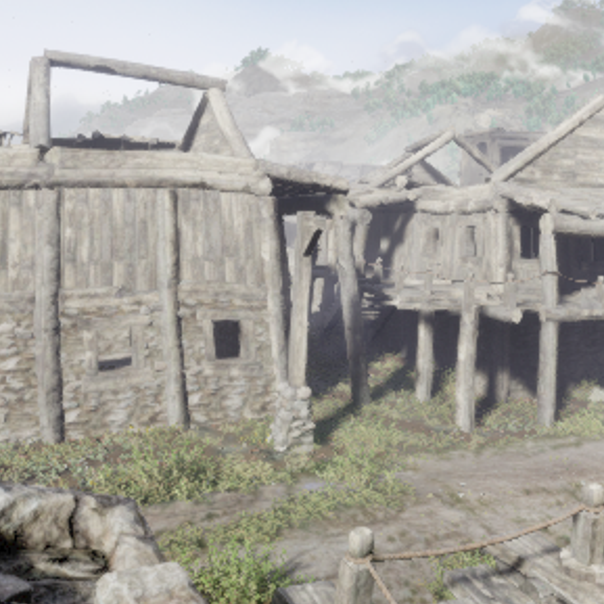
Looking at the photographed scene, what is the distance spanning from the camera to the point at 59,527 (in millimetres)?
4155

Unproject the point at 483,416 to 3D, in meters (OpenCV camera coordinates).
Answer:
(4.45, 2.65, 16.76)

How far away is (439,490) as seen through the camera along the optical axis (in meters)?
12.4

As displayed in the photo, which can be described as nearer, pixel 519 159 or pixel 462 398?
pixel 462 398

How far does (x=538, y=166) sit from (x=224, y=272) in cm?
1015

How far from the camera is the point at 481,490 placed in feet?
40.9

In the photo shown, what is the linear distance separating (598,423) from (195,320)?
9.83 meters

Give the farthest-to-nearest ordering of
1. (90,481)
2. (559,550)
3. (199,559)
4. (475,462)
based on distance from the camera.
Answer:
(475,462) > (90,481) > (199,559) > (559,550)

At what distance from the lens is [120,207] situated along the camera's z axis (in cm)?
1455

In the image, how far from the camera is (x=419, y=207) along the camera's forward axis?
22.8 m

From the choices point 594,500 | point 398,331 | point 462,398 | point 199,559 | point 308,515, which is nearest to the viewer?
point 594,500

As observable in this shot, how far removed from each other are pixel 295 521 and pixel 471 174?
3555 centimetres

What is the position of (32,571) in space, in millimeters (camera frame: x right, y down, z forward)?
(-1363, 1326, 3896)

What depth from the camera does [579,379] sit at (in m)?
19.7

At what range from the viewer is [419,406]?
1718 centimetres

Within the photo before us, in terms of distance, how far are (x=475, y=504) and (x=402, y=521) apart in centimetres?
150

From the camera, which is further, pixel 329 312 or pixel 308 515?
pixel 329 312

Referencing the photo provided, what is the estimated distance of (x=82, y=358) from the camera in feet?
47.6

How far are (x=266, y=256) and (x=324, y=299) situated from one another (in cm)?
905

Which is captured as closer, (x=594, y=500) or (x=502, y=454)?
(x=594, y=500)

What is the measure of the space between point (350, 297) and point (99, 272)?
5895mm

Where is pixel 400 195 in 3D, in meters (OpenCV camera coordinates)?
(3.41, -3.72, 22.57)

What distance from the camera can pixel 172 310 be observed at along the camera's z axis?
15.1 metres
